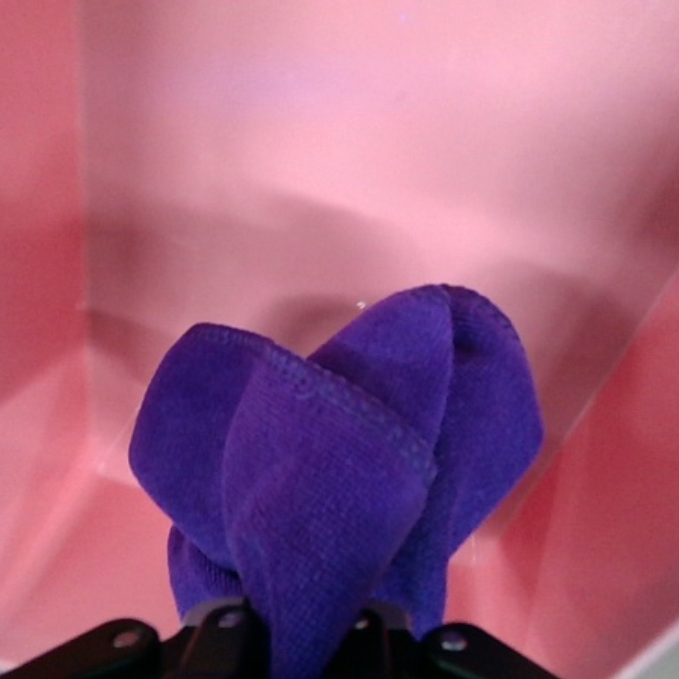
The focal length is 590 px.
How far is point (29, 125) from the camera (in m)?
0.175
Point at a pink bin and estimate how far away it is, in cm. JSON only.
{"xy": [98, 177], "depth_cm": 21.0}
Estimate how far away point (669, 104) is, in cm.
17.9
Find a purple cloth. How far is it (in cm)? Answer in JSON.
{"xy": [323, 482], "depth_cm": 10.9}
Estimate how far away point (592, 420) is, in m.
0.242
